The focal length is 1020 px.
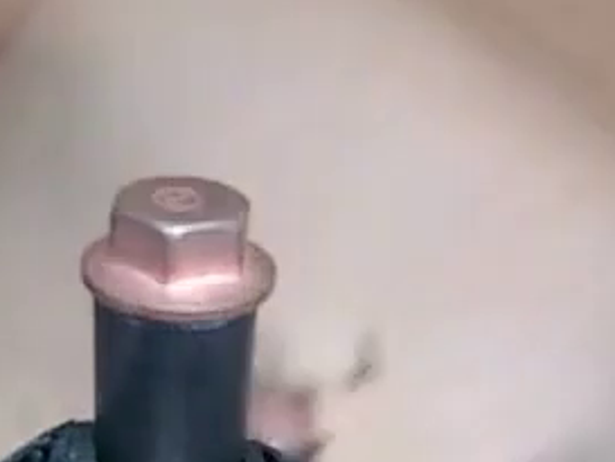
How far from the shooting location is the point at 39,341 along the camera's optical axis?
0.521 feet

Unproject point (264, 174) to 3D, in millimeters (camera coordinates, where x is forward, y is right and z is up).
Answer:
(167, -7, 9)

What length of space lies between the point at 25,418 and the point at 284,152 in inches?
2.36

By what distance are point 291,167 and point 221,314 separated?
6.1 centimetres

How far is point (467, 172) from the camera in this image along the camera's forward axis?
0.560 feet

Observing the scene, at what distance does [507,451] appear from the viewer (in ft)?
0.540

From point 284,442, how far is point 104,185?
50 mm

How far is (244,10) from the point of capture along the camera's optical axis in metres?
0.171

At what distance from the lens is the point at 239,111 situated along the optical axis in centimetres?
16.8

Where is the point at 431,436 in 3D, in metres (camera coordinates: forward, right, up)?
(0.164, 0.020, -0.033)

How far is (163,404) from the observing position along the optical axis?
4.50 inches

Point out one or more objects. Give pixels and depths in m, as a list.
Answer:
- sleeved bolt [170, 377]: 0.113 m

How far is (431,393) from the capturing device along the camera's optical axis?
6.49 inches

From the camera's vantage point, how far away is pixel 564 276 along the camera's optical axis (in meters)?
0.170

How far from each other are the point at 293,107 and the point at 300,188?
13mm
